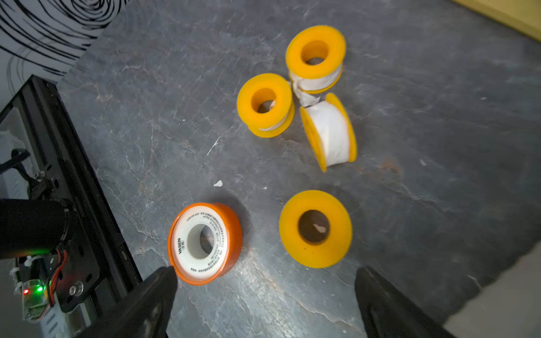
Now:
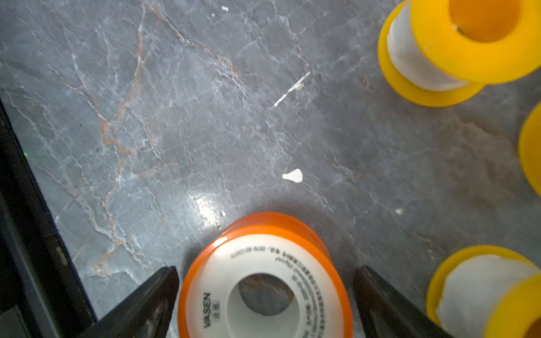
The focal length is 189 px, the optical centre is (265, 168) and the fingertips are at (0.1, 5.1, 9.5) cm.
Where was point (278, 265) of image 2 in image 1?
[204, 219]
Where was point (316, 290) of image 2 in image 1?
[219, 225]
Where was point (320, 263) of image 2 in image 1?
[218, 213]
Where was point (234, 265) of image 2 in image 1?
[188, 223]
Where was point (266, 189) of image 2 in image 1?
[207, 193]
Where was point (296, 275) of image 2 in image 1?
[211, 221]
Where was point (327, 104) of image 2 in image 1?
[228, 148]
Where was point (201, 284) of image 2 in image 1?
[176, 235]
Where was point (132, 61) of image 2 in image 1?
[149, 152]
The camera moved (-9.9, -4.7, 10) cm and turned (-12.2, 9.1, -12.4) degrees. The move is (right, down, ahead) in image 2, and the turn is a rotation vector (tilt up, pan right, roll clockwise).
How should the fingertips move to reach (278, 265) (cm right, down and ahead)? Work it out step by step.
In image 1: (204, 219)
Lens distortion: small
Corrected for the turn = (204, 219) rotated by (12.2, -9.1, 12.4) degrees = (165, 162)
Disparity in x = 165 - 278 = -113 px
Pixels from centre = 165 - 265 = -100 px
Depth = (focal length * move right - pixels from centre * move ahead) / disparity = (189 * (-9.9) - (-100) * 10) / (-113) = (-1871.1 - (-1000)) / (-113) = -871.1 / (-113) = 7.7 cm
Right of the camera ~ 0.5 cm
Down from the camera ~ 3.7 cm
From the fingertips = (right, down, depth) - fingertips = (0.5, 3.7, 7.7) - (0.1, 5.1, 9.5) = (0.4, -1.4, -1.8) cm
Would closing now pinch that exact spot? no
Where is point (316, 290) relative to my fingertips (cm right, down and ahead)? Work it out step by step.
In image 1: (219, 225)
Lens distortion: small
Corrected for the turn = (219, 225) rotated by (12.2, -9.1, 12.4) degrees = (181, 171)
Disparity in x = 181 - 316 = -135 px
Pixels from centre = 181 - 265 = -84 px
Depth = (focal length * move right - pixels from centre * move ahead) / disparity = (189 * (-9.9) - (-84) * 10) / (-135) = (-1871.1 - (-840)) / (-135) = -1031.1 / (-135) = 7.6 cm
Right of the camera ~ 2.1 cm
Down from the camera ~ 4.6 cm
From the fingertips = (right, down, depth) - fingertips = (2.1, 4.6, 7.6) - (0.1, 5.1, 9.5) = (2.0, -0.5, -1.9) cm
Would closing now pinch that exact spot? maybe
